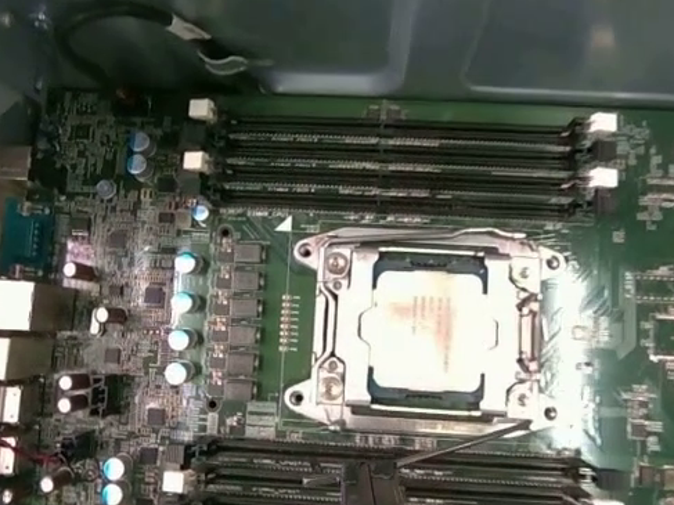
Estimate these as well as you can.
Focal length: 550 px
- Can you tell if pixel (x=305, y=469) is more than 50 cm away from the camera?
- No.
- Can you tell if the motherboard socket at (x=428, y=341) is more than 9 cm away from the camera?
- Yes.
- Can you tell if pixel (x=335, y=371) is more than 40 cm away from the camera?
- No.
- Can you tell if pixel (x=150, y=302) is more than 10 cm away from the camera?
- Yes.
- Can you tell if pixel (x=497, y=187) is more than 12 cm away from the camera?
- Yes.
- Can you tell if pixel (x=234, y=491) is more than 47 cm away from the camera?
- No.
